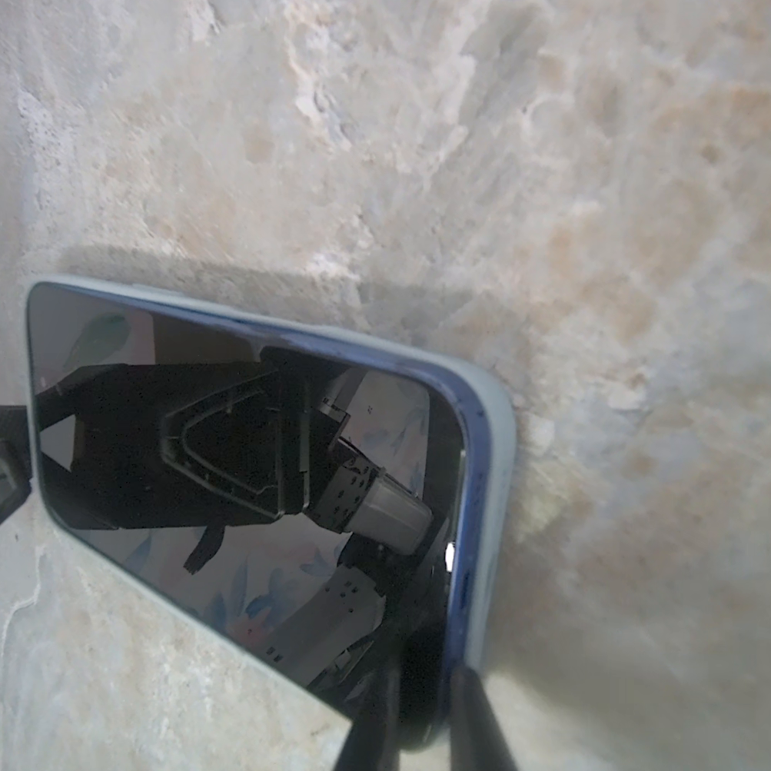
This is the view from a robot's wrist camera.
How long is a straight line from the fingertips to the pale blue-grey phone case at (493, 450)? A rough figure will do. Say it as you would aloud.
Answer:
four centimetres
